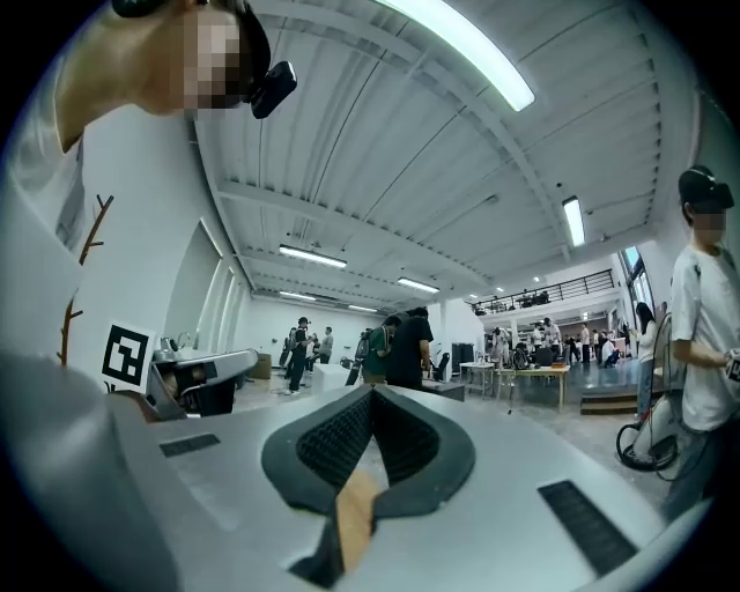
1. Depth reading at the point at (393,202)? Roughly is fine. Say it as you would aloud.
One hundred ninety-nine centimetres.
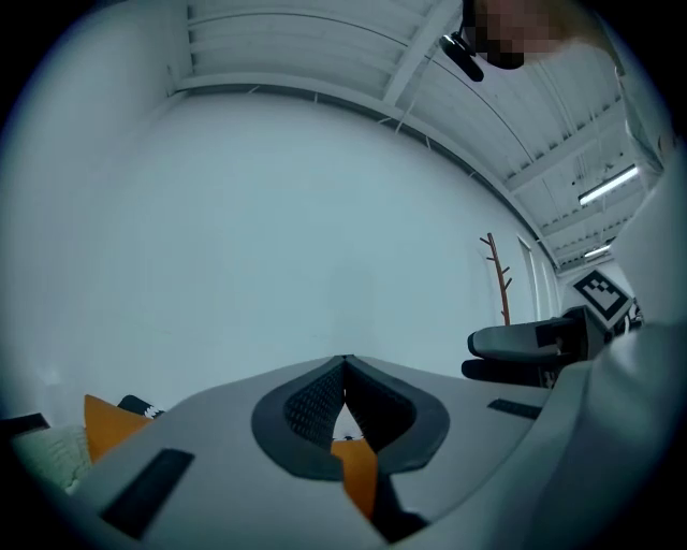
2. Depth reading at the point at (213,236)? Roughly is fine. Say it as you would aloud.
Fifty-two centimetres.
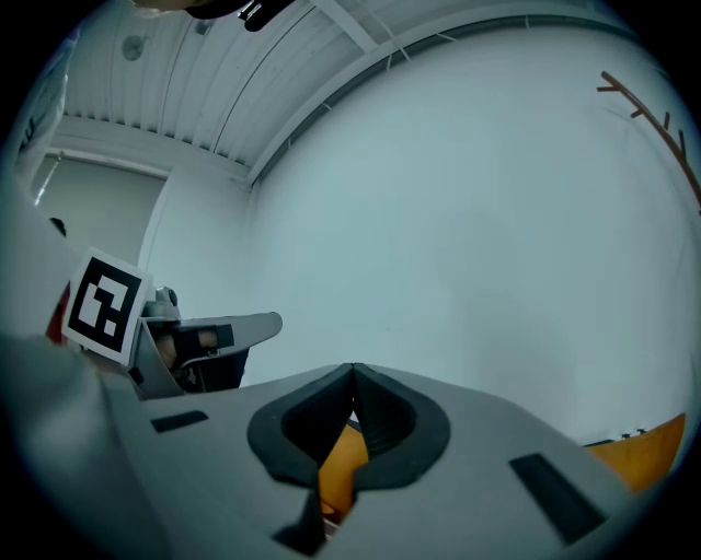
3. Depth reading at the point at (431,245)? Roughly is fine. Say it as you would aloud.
Forty-seven centimetres.
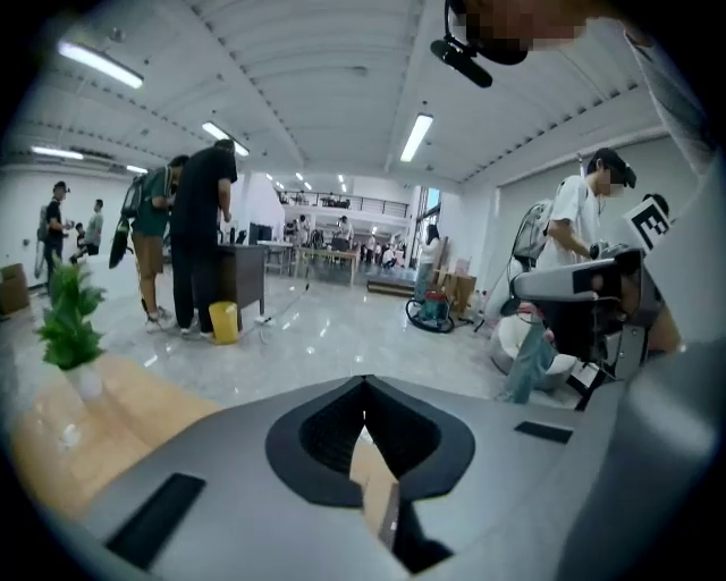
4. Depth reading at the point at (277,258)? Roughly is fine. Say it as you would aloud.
Four hundred three centimetres.
